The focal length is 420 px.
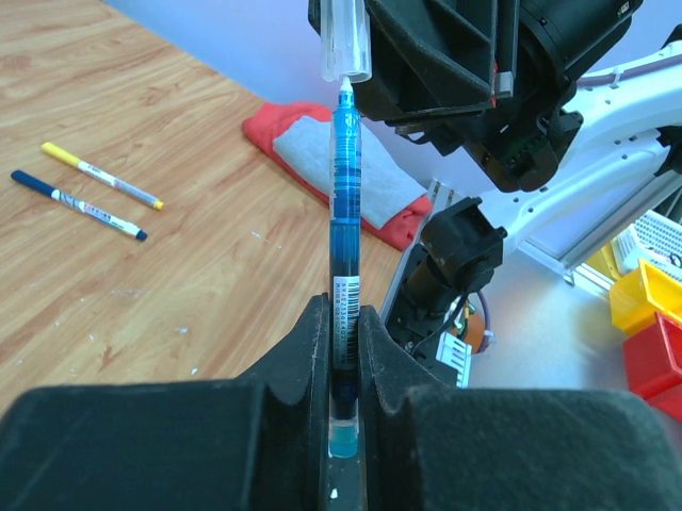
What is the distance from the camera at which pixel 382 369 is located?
8.5 cm

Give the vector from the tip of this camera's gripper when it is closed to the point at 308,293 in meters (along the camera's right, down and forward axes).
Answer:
(-0.044, 0.021, 0.333)

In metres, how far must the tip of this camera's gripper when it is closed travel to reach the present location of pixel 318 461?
0.094

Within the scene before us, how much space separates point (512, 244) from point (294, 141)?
33.4cm

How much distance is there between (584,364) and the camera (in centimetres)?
61.0

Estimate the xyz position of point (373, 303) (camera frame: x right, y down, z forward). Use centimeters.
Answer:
(3.2, 5.5, 51.2)

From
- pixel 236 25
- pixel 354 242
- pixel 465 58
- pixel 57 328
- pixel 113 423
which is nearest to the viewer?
pixel 113 423

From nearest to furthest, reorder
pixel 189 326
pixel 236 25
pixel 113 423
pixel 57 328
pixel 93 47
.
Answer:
pixel 113 423, pixel 57 328, pixel 189 326, pixel 93 47, pixel 236 25

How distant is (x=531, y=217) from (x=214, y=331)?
33.9 cm

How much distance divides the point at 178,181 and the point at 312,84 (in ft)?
1.121

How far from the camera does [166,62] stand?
0.672 m

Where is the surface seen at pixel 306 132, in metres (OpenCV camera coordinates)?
(-0.061, -0.189, 0.620)

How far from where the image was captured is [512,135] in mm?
295

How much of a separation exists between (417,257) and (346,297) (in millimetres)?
476

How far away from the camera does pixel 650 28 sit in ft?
1.795

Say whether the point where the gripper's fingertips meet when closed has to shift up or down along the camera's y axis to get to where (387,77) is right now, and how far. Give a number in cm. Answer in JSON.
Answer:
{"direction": "up", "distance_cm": 9.0}

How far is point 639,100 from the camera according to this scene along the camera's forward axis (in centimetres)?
33.0

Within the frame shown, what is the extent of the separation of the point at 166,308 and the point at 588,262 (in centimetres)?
80.9

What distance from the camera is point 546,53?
0.243 metres

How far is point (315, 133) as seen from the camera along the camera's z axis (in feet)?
2.054

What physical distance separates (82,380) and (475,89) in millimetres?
351

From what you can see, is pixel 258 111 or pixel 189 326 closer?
pixel 189 326

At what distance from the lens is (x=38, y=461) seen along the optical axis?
30 millimetres

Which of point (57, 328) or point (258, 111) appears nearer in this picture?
point (57, 328)

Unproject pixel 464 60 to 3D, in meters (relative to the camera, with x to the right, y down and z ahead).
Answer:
(0.048, -0.082, 0.170)

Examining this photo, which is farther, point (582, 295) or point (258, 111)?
point (582, 295)

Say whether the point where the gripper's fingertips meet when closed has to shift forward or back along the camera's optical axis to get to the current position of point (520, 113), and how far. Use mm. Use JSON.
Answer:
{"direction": "forward", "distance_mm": 135}
